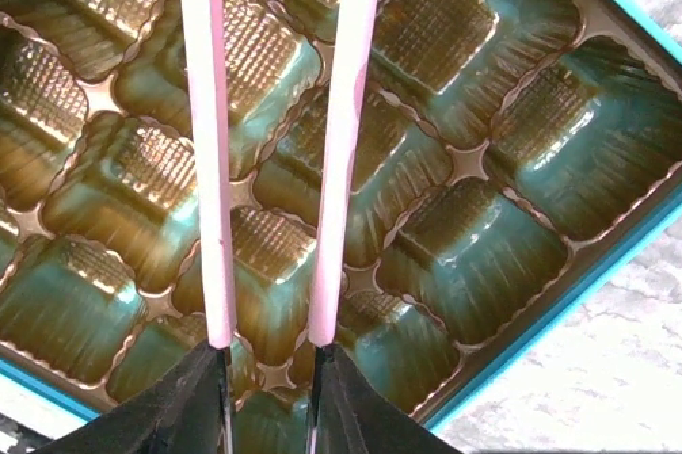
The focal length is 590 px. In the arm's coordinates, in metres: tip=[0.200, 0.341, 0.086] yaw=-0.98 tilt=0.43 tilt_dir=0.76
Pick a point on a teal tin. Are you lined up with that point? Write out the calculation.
Teal tin: pixel (60, 267)
Going straight down, the gripper lands at: (293, 244)
Offset right in the picture ≈ -0.085 m
Offset up in the picture ≈ -0.008 m
Picture right, in the arm's axes = (cos(yaw), sin(yaw)) = (cos(-0.98), sin(-0.98)) = (0.557, -0.830)
Picture up, in the arm's axes = (-sin(yaw), cos(yaw)) = (0.830, 0.557)
Move = offset right × picture right + offset up × picture up = -0.085 × (0.557, -0.830) + (-0.008) × (0.830, 0.557) = (-0.054, 0.066) m
New position = tip + move = (0.200, 0.341) + (-0.054, 0.066) = (0.146, 0.407) m
Length of the move = √((-0.054)² + 0.066²) = 0.085 m
Lined up (within 0.02 m)? 0.085 ≥ 0.02, so no
